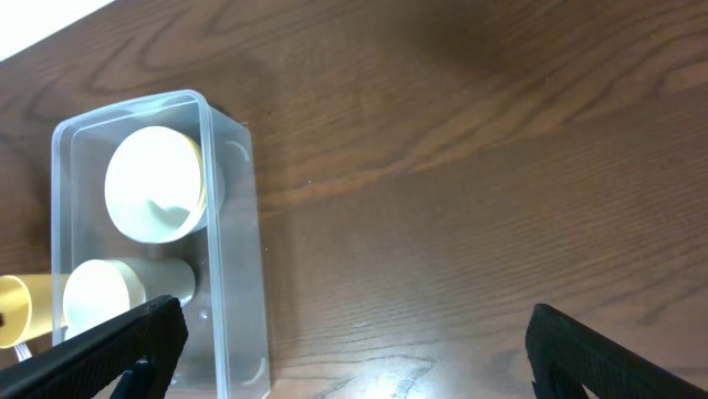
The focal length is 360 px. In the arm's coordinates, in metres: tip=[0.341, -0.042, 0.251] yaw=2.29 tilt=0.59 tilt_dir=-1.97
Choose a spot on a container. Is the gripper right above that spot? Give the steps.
Container: pixel (222, 366)
Spot straight below the gripper: (428, 260)
Gap right in the image ≈ -0.159 m
Gap up in the image ≈ -0.084 m
Image right, in the arm's axes = (cos(yaw), sin(yaw)) = (cos(2.29), sin(2.29)) = (-0.659, 0.752)
Image up, in the arm's axes = (-sin(yaw), cos(yaw)) = (-0.752, -0.659)
Move = gap right × image right + gap up × image up = -0.159 × (-0.659, 0.752) + (-0.084) × (-0.752, -0.659) = (0.168, -0.064) m
Goal = tip + move = (0.341, -0.042) + (0.168, -0.064) = (0.509, -0.106) m
Distance to move = √(0.168² + (-0.064)²) = 0.180 m
Lined up (within 0.02 m)? 0.180 ≥ 0.02, so no
